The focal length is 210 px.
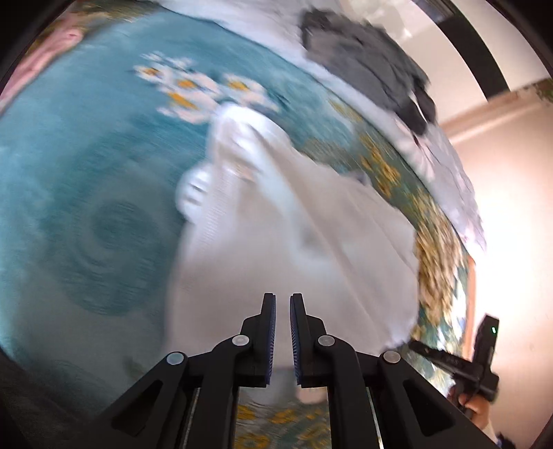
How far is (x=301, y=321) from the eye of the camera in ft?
0.30

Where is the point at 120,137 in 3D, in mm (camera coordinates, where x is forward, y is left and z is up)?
(162, 174, 115)

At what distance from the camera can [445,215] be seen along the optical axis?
1.758ft

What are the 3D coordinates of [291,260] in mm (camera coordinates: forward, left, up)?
(223, -13, -18)

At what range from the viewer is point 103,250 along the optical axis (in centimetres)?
14.0

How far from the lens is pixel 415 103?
15.08 inches

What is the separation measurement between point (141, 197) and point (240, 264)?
118 millimetres

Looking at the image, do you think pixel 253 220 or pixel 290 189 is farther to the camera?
pixel 290 189

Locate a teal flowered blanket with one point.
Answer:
[87,172]

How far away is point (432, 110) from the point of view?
42.2 centimetres

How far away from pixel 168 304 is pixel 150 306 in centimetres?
1.7

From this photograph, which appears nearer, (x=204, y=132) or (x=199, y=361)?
(x=199, y=361)

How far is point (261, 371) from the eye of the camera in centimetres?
6.6

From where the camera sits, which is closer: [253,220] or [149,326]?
[149,326]

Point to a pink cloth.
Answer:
(44, 51)

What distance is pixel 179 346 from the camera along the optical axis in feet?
0.51

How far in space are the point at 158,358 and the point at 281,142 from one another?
0.28m

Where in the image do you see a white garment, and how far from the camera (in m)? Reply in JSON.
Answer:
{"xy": [276, 235], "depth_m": 0.220}

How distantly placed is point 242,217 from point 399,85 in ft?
1.57

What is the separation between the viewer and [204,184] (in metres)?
0.19
